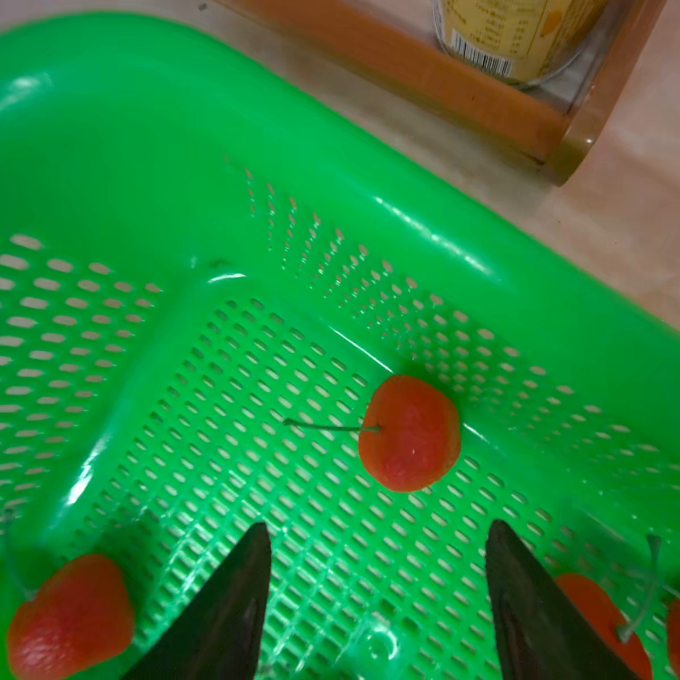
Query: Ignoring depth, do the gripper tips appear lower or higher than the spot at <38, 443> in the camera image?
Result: Lower.
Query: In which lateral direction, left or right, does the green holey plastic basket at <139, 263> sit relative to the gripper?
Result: Left.
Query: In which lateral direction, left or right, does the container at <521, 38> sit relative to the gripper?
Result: Right.
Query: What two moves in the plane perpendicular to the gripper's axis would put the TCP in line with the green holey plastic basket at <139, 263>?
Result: Left: 94 millimetres, up: 43 millimetres.
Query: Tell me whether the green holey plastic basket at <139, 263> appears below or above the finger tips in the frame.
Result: Above.
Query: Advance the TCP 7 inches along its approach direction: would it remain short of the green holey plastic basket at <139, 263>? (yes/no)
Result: No.
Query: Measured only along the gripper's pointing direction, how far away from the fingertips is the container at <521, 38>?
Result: 113 millimetres.
